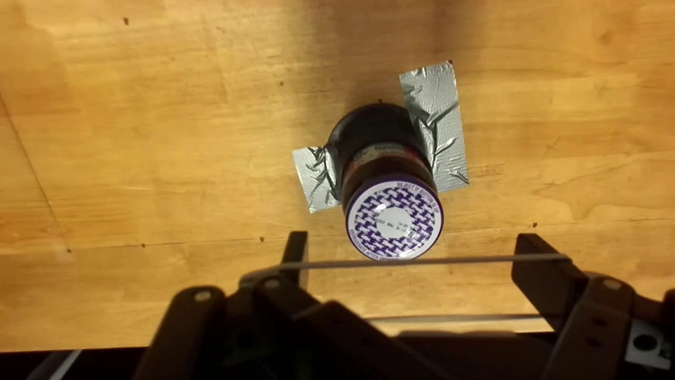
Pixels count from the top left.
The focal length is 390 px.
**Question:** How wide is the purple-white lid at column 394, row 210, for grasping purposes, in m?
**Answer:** 0.063 m.

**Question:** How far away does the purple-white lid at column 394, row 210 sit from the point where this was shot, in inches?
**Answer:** 9.7 in.

